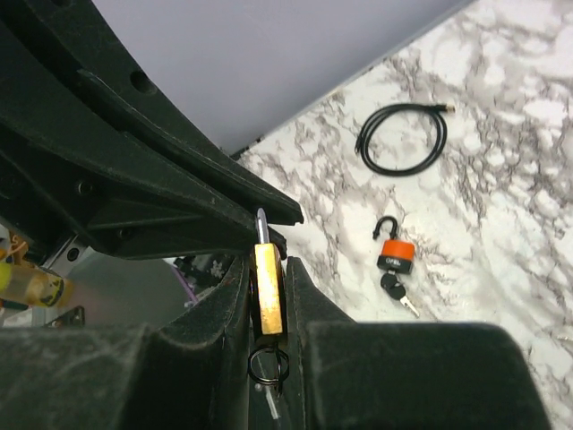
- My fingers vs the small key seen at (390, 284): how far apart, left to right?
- 5.7 inches to the right.
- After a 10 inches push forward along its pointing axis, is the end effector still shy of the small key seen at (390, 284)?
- No.
